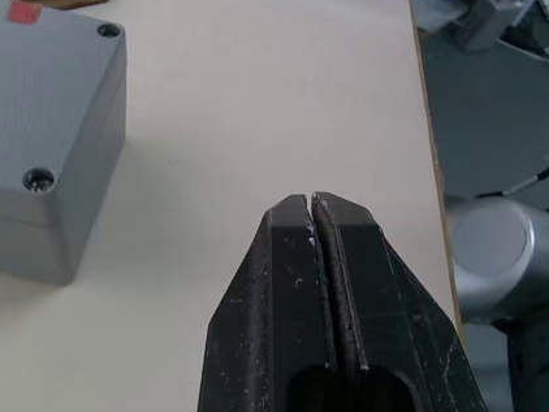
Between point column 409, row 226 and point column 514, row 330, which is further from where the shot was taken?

point column 514, row 330

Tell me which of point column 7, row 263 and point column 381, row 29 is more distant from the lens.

point column 381, row 29

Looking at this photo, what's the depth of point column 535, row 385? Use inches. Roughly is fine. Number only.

13

